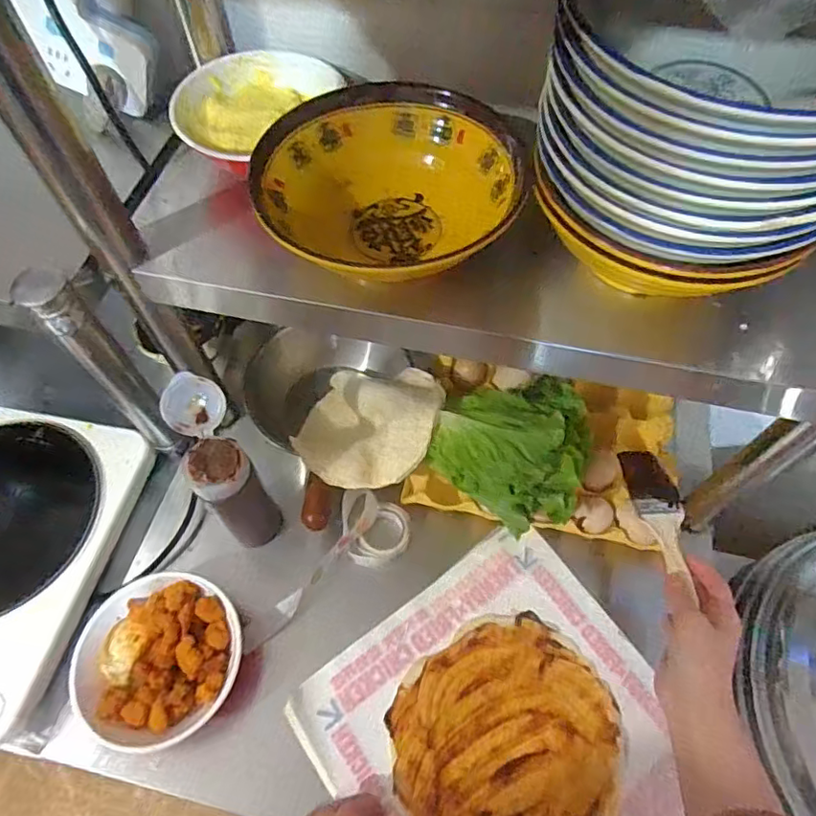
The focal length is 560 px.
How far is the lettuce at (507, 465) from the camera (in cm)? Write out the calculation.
Opposite edges: (426, 455), (588, 455)
Actual size ≈ 15.6 cm
Apparent size = 588 - 426 = 162 px
Depth = focal length × actual size / apparent size = 560 × 15.6 / 162 = 53.9 cm
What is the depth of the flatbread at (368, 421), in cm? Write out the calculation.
Opposite edges: (292, 438), (432, 438)
Actual size ≈ 14.9 cm
Apparent size = 432 - 292 = 140 px
Depth = focal length × actual size / apparent size = 560 × 14.9 / 140 = 59.6 cm
